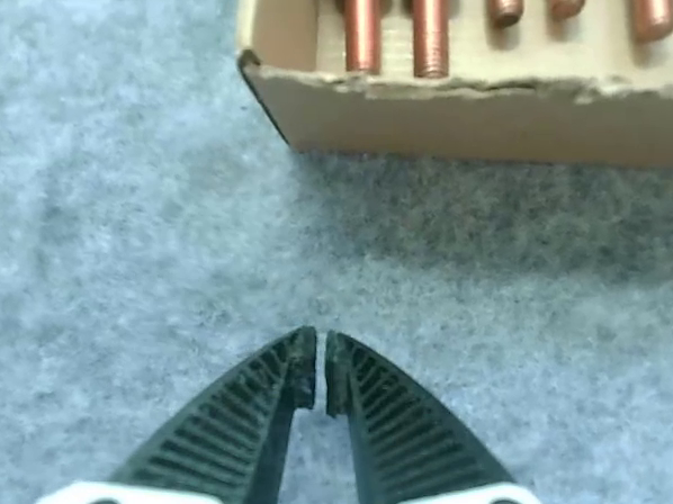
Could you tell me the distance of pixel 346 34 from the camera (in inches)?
5.44

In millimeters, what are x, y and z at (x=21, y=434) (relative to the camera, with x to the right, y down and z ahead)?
(-86, 50, 142)

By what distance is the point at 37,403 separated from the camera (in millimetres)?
143

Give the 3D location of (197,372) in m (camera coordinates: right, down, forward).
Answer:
(-0.038, 0.033, 0.140)

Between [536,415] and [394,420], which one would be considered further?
[536,415]

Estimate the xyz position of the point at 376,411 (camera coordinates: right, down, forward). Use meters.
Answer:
(0.008, 0.031, 0.100)

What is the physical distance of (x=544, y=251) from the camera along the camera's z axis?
5.29 inches

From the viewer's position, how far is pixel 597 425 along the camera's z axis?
127mm

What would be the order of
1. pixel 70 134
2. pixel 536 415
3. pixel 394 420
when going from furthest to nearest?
1. pixel 70 134
2. pixel 536 415
3. pixel 394 420

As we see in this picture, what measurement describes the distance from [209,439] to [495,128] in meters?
0.09

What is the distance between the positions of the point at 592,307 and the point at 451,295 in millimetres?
36

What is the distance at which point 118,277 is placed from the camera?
0.15 metres

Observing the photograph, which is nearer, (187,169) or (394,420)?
(394,420)

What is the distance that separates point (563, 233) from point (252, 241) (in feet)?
0.28

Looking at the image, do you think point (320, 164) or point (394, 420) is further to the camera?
point (320, 164)

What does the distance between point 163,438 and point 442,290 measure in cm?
7.8

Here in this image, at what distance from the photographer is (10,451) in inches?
5.59

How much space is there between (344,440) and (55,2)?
6.23 inches

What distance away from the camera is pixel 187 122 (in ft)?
0.49

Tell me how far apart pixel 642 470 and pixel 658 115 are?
8.7 cm

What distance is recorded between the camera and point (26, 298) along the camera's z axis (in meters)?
0.15

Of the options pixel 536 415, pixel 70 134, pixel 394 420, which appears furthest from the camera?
pixel 70 134

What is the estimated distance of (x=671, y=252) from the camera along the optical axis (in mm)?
131
